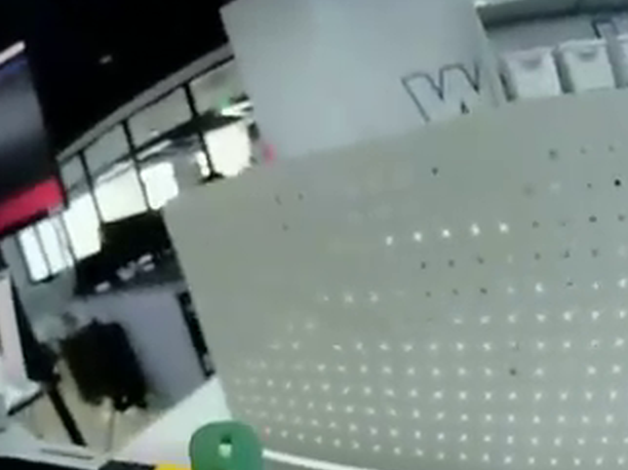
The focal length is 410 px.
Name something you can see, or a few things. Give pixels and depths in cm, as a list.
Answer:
- green plastic cap (225,457): 11.2 cm

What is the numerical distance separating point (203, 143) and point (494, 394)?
3.985 meters

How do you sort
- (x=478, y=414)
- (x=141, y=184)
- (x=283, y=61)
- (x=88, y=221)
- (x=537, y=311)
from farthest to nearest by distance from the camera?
(x=88, y=221)
(x=141, y=184)
(x=283, y=61)
(x=478, y=414)
(x=537, y=311)

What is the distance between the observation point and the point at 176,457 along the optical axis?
1.767 feet

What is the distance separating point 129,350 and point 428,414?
254.2 cm

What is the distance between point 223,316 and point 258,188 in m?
0.171

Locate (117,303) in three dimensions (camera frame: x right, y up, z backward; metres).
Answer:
(-1.266, -0.427, -2.440)

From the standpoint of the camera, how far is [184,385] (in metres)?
2.369

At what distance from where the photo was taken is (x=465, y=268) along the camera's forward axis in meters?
0.334

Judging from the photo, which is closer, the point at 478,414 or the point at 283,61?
the point at 478,414

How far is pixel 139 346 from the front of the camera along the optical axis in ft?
8.028

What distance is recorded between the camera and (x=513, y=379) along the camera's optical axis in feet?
1.079

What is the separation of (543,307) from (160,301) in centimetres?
230.5

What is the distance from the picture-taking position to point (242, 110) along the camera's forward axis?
3708 millimetres

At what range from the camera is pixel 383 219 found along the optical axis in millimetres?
359

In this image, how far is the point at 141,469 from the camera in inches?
5.07

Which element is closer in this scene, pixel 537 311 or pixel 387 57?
pixel 537 311

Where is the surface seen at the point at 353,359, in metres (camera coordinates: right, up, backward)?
(0.043, -0.125, -0.408)
